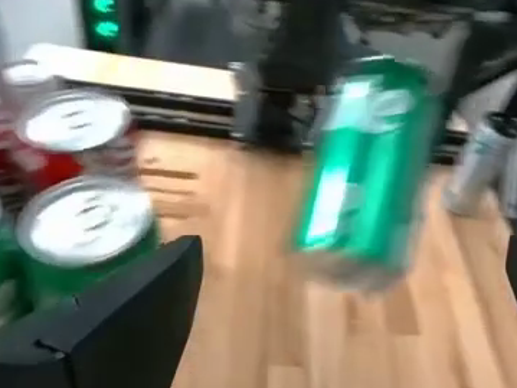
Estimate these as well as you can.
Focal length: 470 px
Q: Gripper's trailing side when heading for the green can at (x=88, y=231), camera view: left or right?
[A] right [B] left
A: [A]
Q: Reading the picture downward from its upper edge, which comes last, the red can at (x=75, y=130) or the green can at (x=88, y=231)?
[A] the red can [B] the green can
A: [B]
